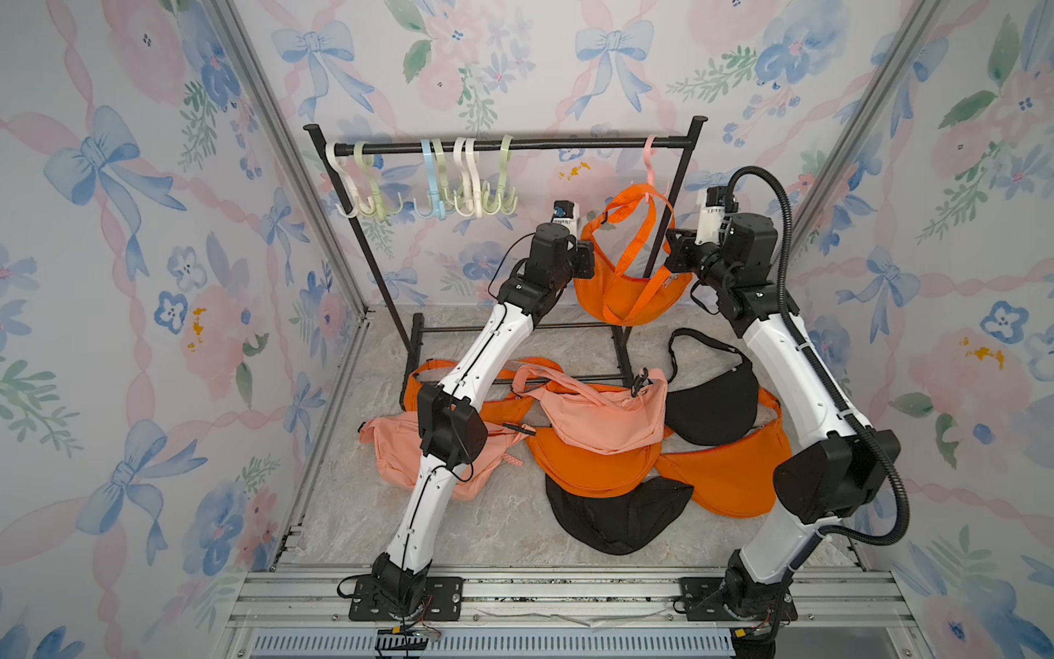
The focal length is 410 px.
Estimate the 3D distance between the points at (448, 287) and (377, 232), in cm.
24.5
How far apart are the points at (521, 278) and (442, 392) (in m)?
0.246
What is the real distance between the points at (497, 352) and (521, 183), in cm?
53.1
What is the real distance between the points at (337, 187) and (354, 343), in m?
0.588
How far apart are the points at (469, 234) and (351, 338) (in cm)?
48.8
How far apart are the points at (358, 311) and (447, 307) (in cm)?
27.4
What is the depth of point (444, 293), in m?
1.237
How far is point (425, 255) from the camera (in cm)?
113.8
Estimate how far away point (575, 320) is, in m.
1.219
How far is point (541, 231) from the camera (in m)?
0.679
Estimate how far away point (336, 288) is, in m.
1.157
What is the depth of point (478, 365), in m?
0.614
